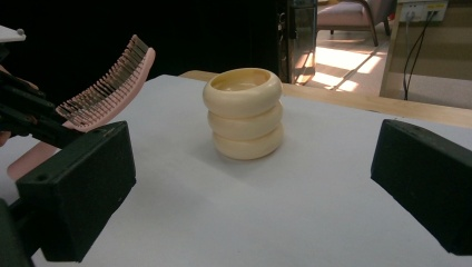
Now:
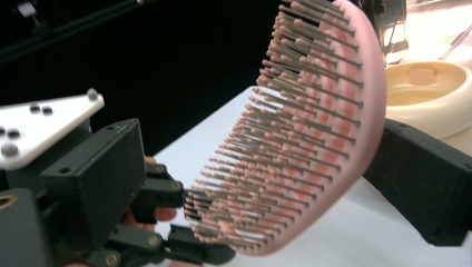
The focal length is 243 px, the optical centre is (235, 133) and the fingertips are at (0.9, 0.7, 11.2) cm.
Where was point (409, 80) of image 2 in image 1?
[253, 81]
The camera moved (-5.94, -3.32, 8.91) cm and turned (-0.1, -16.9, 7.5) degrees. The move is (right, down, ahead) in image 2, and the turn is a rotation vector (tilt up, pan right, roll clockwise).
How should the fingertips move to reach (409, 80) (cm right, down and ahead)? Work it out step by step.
In image 1: (253, 81)
Lens distortion: small
Corrected for the turn = (253, 81) rotated by (0.1, 16.9, -7.5) degrees = (321, 70)
Shift in x = 321 − 409 = -88 px
Pixels from centre = 321 − 235 = 86 px
Depth = (focal length × move right − pixels from centre × move ahead) ÷ shift = (243 × (-5.94) − 86 × 8.91) ÷ (-88) = (-1443.42 − 766.26) ÷ (-88) = -2209.68 ÷ (-88) = 25.1 cm
Right of the camera = (x − centre x) × depth ÷ focal length = (409 − 235) × 25.1 ÷ 243 = 18.0 cm
Down from the camera = (y − centre y) × depth ÷ focal length = (80 − 133) × 25.1 ÷ 243 = -5.5 cm
Offset = (right, down, depth) − fingertips = (18.0, -5.5, 25.1) − (0.9, 0.7, 11.2) = (17.1, -6.2, 13.9) cm
Between the fingers? no
